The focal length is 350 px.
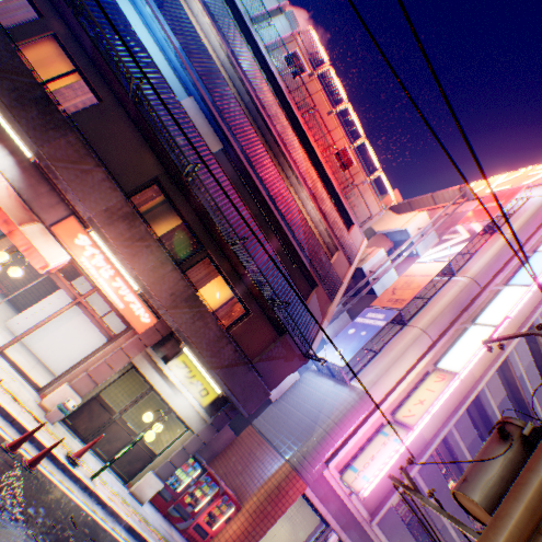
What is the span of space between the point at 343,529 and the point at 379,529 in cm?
196

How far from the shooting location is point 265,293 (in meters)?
12.6

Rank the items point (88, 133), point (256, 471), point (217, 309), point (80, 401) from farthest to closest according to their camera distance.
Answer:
point (256, 471) → point (217, 309) → point (88, 133) → point (80, 401)

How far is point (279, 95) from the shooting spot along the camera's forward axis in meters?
20.6

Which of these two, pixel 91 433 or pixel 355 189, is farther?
pixel 355 189

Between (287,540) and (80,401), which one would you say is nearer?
(80,401)

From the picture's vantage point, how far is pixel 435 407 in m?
14.4

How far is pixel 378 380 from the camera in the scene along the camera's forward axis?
15.7 m

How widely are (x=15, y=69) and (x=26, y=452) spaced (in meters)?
9.57

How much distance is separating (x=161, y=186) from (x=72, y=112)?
3280 mm

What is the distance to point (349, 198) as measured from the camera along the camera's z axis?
21.6 meters

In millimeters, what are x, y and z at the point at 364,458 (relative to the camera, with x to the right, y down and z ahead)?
(3992, 7991, 14118)

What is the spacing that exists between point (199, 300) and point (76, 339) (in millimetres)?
5998

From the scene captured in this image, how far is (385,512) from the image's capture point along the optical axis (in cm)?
1520

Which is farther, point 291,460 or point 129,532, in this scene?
point 291,460

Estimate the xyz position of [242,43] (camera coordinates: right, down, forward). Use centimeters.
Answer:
(-127, -1086, 1783)

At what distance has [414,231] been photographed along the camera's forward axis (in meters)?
23.2

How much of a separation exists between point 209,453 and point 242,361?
27.3 feet

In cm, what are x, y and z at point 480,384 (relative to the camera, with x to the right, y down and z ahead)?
(1138, 620, 1782)

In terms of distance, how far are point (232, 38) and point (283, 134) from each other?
4621 millimetres

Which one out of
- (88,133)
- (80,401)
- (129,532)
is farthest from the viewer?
(88,133)

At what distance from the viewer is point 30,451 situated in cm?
859

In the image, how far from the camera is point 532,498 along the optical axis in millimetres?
1708
